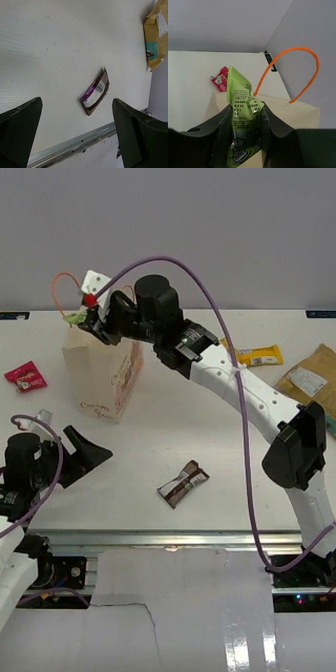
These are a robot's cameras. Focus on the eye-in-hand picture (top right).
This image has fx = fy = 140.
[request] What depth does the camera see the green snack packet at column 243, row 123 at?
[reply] 114 millimeters
